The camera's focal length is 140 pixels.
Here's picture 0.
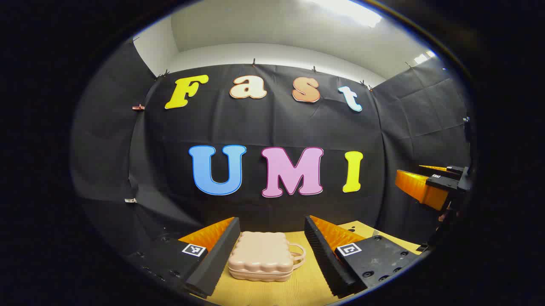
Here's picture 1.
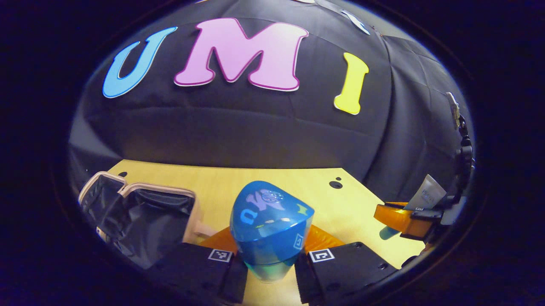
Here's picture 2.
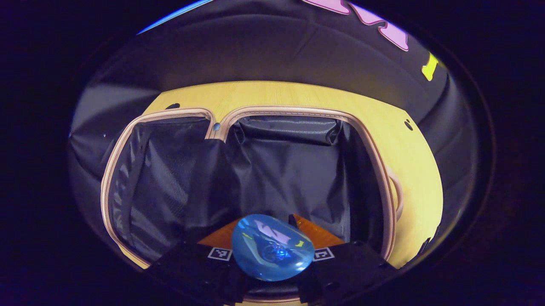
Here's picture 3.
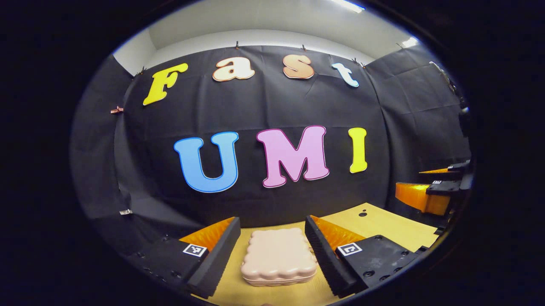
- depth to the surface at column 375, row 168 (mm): 599
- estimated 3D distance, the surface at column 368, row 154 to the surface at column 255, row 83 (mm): 684
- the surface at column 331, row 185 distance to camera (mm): 582
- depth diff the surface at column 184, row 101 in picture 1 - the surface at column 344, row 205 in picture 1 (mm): -69
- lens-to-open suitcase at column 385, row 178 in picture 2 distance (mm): 134
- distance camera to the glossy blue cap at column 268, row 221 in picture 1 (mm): 73
